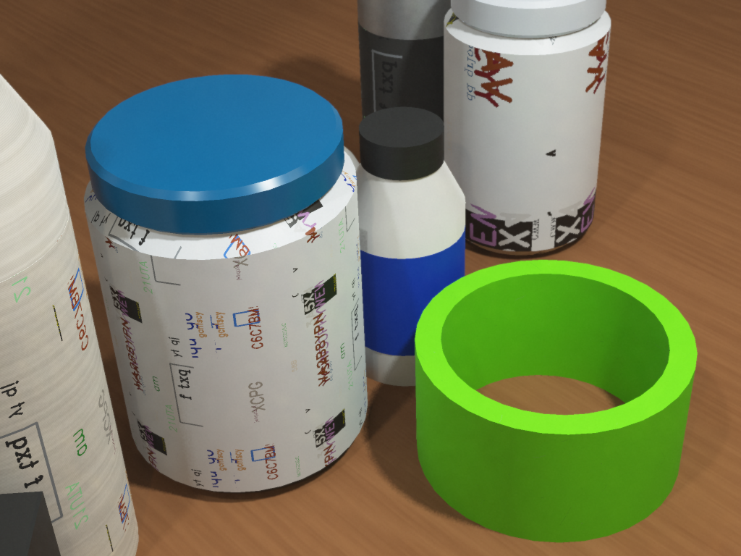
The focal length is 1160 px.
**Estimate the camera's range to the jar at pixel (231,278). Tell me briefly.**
Around 34.6 cm.

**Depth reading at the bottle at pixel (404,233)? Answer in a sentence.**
It's 40.8 cm away.

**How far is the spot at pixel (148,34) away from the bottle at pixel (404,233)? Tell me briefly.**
roughly 38.2 cm

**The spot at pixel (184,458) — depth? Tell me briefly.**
Roughly 39.3 cm.

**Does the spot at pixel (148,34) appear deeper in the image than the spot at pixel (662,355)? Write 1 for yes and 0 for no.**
1

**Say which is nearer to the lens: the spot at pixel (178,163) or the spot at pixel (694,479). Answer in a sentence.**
The spot at pixel (178,163) is closest.

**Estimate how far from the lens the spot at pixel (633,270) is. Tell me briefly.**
Roughly 50.5 cm.

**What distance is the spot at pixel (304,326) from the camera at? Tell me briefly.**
Approximately 36.7 cm.

